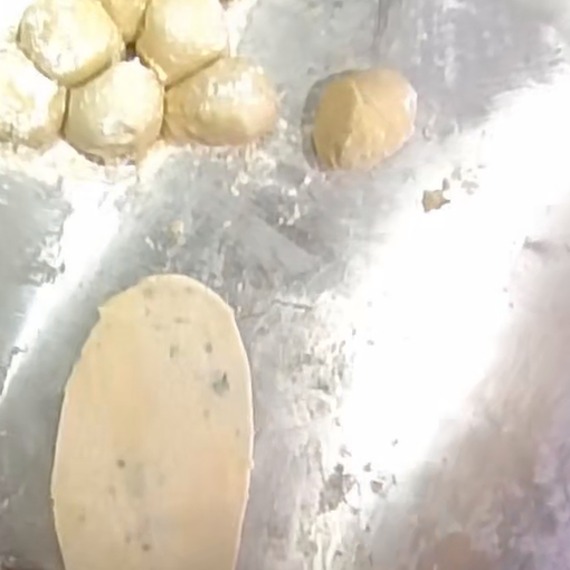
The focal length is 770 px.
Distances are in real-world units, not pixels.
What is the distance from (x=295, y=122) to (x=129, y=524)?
0.274 metres

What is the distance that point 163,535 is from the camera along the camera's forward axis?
0.477 meters

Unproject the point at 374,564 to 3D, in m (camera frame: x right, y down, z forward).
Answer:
(0.057, 0.183, 0.506)

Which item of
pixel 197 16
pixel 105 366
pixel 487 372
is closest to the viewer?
pixel 197 16

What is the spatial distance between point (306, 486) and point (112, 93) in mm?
271

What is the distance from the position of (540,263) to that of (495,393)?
0.292 ft

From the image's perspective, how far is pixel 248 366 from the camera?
485 mm

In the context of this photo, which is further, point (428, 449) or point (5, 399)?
point (428, 449)

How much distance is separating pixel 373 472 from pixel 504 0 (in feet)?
1.023

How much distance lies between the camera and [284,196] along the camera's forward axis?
0.488m

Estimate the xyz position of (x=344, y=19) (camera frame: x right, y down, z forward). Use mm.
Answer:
(36, -165, 492)

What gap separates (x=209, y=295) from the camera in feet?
1.558

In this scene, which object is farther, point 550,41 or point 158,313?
point 550,41

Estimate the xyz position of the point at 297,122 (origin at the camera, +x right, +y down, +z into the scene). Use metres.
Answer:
(0.007, -0.101, 0.488)

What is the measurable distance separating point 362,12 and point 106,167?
18.7 cm

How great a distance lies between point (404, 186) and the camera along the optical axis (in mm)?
502

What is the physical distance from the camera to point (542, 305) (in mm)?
519

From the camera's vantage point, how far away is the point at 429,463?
511 mm

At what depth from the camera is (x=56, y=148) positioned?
461 mm

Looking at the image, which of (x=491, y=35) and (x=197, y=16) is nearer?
(x=197, y=16)

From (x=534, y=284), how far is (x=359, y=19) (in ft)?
0.663

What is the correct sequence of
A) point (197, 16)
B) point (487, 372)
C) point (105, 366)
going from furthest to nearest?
1. point (487, 372)
2. point (105, 366)
3. point (197, 16)

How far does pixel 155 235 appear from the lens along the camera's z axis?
0.475m
